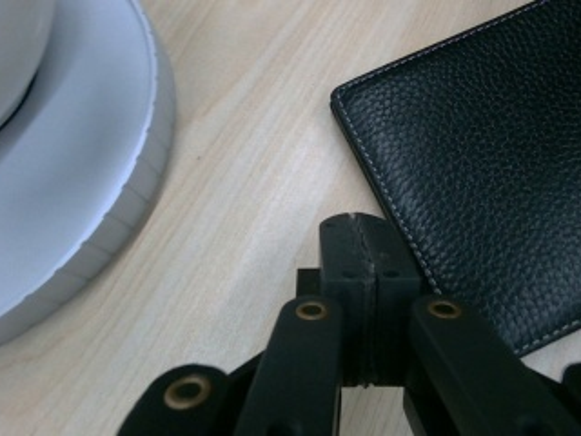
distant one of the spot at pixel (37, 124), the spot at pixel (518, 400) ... The spot at pixel (37, 124).
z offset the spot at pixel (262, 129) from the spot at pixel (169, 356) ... 23 millimetres.
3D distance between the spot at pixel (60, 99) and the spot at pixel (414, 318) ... 136 millimetres.
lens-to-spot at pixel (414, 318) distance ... 66 millimetres.
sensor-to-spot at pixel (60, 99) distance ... 139 millimetres.
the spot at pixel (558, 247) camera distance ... 108 millimetres.
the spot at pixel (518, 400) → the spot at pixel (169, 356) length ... 100 millimetres.
